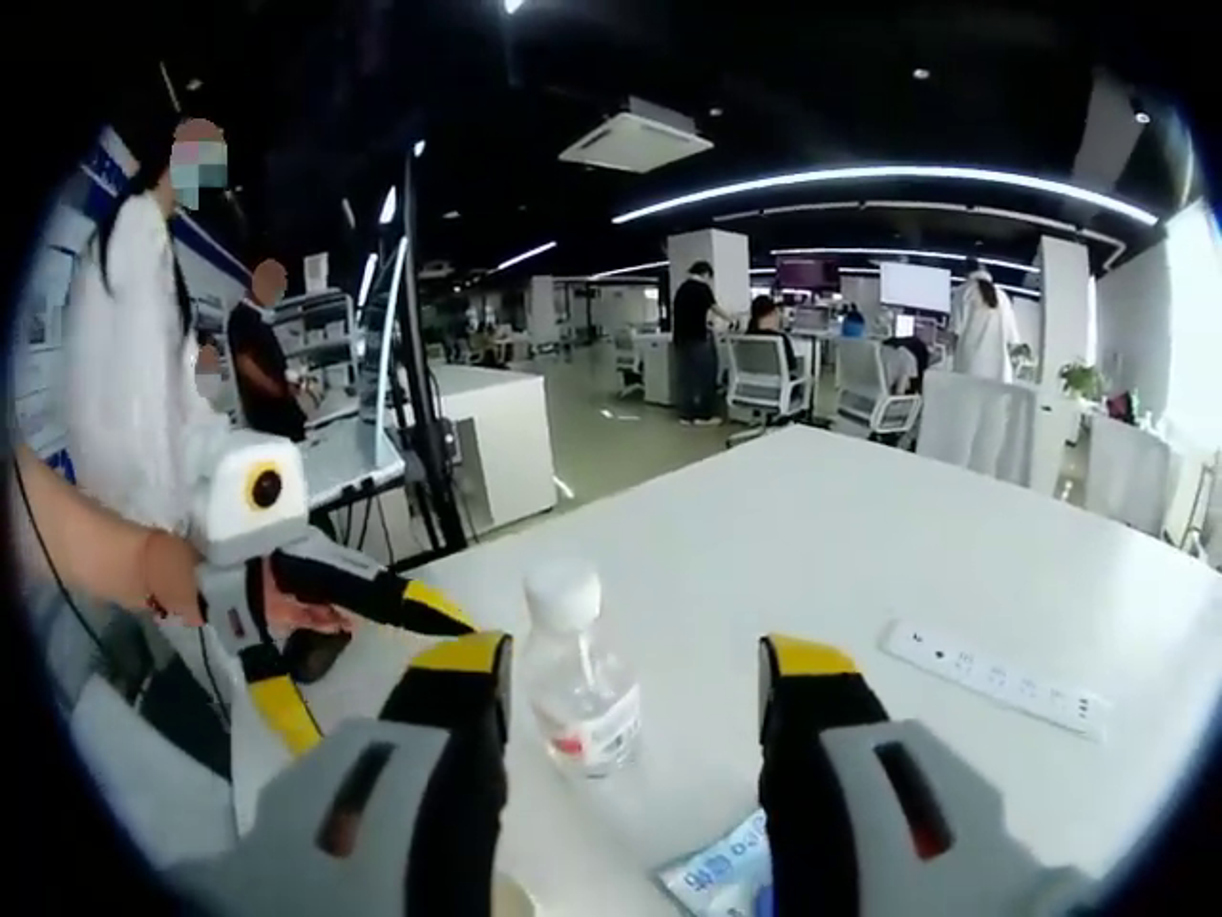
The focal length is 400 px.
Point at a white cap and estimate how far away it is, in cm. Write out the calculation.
Pixel: (562, 587)
Endpoints: (527, 597), (600, 597)
Apparent span = 600 − 527 = 73 px
True span ≈ 2.9 cm
Depth = focal length × true span ÷ apparent span = 400 × 2.9 ÷ 73 = 15.9 cm
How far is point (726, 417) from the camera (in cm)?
366.9
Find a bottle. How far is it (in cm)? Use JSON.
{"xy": [583, 692], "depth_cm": 15.9}
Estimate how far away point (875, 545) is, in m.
0.45
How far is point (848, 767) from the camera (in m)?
0.05
